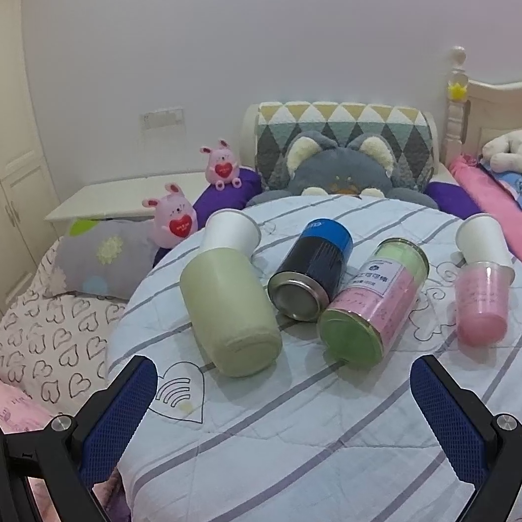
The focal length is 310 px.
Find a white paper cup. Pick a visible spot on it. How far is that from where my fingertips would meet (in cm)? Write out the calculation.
Where the fingertips would meet: pixel (280, 349), depth: about 13.1 cm
White paper cup: pixel (230, 232), depth: about 33.4 cm
Ahead = object depth - fingertip depth = 33.4 - 13.1 = 20.3 cm
Right of the fingertips: about -5.6 cm
Down from the fingertips: about -7.6 cm
Distance = sqrt(ahead^2 + right^2 + down^2) = sqrt(20.3^2 + (-5.6)^2 + (-7.6)^2) = 22.4 cm
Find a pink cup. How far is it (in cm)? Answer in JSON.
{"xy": [483, 302], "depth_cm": 23.4}
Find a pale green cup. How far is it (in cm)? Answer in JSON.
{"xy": [230, 309], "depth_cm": 24.2}
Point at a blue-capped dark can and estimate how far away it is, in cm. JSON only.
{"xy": [311, 270], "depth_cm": 27.7}
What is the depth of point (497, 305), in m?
0.229
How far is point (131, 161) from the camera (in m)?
1.386
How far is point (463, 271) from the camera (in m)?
0.278
